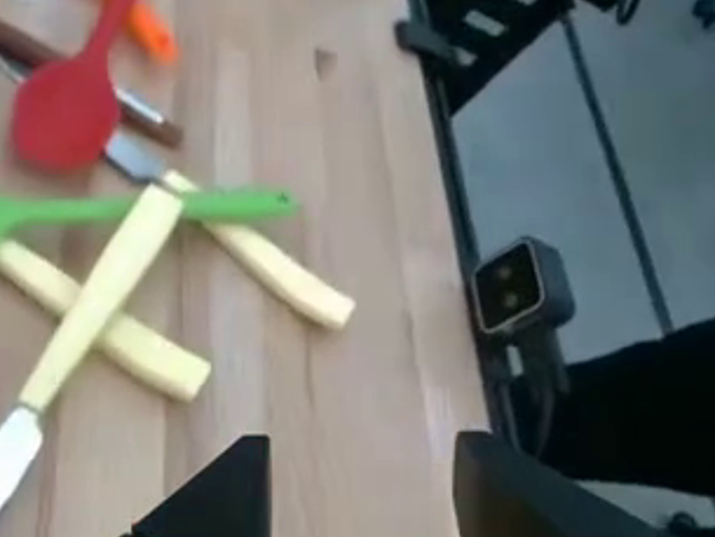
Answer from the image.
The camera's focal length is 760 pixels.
point (573,259) vs point (158,151) depth delta: 190.2 centimeters.
point (655,233) distance to camera: 265.2 centimeters.
estimated depth of point (549,533): 7.5 centimeters.
depth to point (327,261): 39.5 centimeters.
spatial distance point (641,36) to point (158,151): 353.7 centimeters.
sensor-to-point (641,36) distance: 350.7 centimeters.
depth at point (413,291): 42.4 centimeters.
